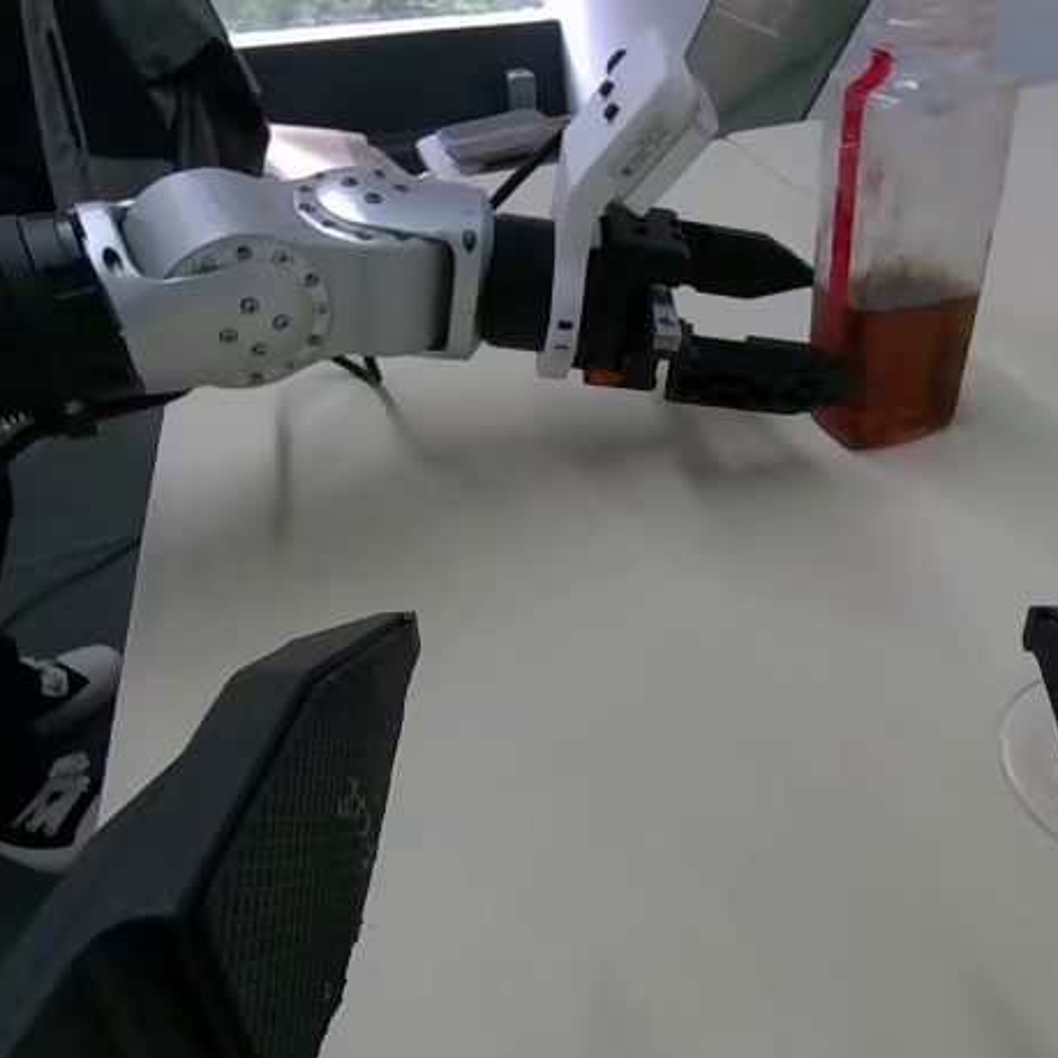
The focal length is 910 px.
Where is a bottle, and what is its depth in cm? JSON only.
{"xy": [918, 132], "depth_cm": 29.6}
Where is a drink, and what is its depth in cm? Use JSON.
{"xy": [909, 352], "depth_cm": 34.5}
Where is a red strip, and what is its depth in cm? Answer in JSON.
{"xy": [846, 197], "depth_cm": 31.4}
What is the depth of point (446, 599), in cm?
31.1
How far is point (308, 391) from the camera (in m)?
0.426
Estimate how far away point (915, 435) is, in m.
0.370
